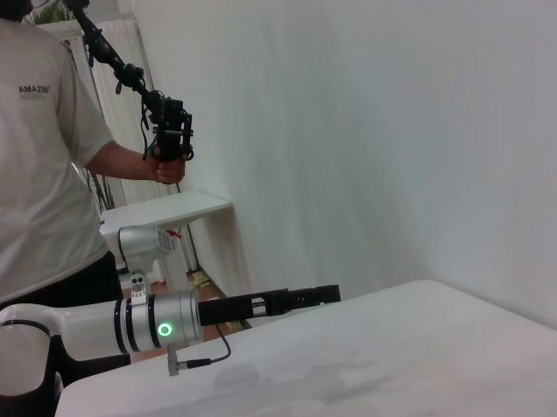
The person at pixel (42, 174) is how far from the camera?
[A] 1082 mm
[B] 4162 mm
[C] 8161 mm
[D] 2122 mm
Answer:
[A]
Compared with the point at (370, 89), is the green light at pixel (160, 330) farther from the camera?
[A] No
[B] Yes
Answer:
[A]
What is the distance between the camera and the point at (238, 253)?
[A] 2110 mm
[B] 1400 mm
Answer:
[A]
